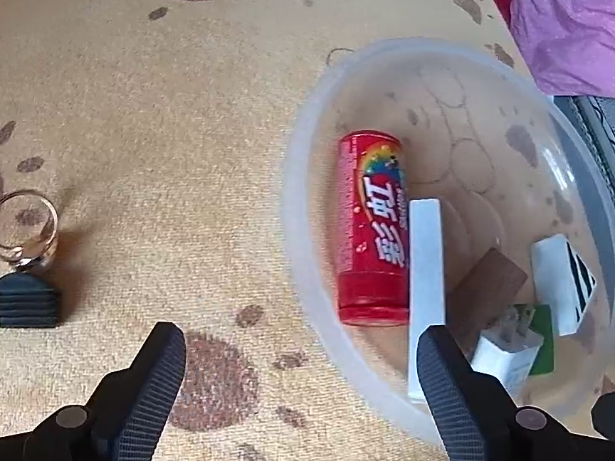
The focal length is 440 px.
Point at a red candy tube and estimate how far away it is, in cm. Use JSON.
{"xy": [370, 178], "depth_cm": 19.8}
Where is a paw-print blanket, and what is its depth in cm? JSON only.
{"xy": [113, 33], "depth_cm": 21.8}
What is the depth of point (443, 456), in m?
0.189
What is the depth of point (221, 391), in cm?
17.5
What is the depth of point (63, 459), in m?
0.061
